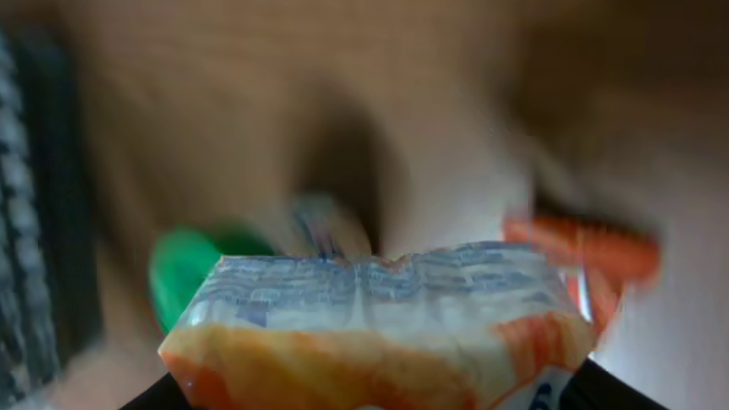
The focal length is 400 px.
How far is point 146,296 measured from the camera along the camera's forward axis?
0.353 meters

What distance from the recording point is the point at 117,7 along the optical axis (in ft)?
0.983

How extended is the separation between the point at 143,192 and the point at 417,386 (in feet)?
1.064

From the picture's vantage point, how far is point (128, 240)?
1.154 ft

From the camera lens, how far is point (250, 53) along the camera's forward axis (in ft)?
0.765

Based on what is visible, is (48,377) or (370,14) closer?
(370,14)

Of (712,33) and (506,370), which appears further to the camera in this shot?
(712,33)

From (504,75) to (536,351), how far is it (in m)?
0.127

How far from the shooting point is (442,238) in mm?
188

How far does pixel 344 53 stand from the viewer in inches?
7.82

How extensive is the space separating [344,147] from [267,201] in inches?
2.66

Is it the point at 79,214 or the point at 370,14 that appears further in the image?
the point at 79,214

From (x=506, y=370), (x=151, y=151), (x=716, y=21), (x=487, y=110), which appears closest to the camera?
(x=506, y=370)

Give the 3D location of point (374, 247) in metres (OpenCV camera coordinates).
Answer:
(0.005, 0.023, 0.212)

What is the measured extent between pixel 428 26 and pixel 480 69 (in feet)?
0.104

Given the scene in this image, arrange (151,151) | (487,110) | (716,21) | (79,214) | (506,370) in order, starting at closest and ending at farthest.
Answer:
(506,370)
(716,21)
(487,110)
(151,151)
(79,214)

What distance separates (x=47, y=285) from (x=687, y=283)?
45.8 centimetres

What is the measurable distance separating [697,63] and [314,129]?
0.163 m

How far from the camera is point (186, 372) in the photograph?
6.4 cm

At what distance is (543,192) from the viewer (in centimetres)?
16.0

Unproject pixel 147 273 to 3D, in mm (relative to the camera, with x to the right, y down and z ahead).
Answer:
(-187, 59, 344)

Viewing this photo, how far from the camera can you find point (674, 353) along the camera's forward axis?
14.5cm

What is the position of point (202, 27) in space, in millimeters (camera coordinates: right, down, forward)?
(-103, -114, 252)
